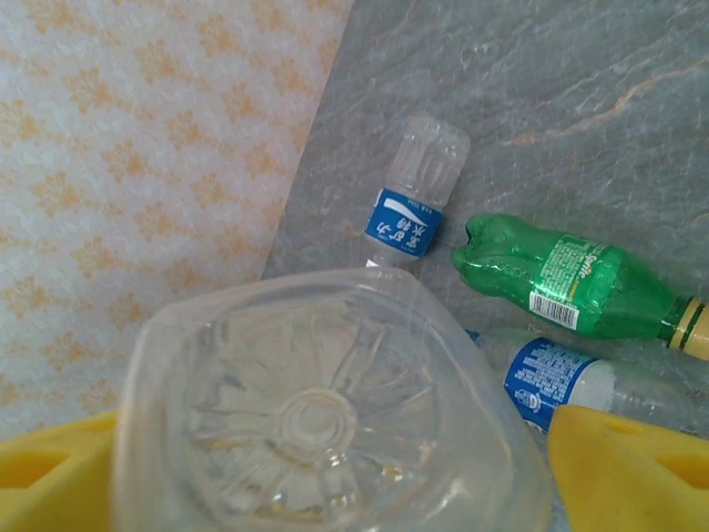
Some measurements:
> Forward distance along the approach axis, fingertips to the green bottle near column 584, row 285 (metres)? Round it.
0.15
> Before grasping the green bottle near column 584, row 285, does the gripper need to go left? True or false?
False.
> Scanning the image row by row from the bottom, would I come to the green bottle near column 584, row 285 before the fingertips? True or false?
False.
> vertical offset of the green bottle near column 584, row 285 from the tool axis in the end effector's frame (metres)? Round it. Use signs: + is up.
-0.05
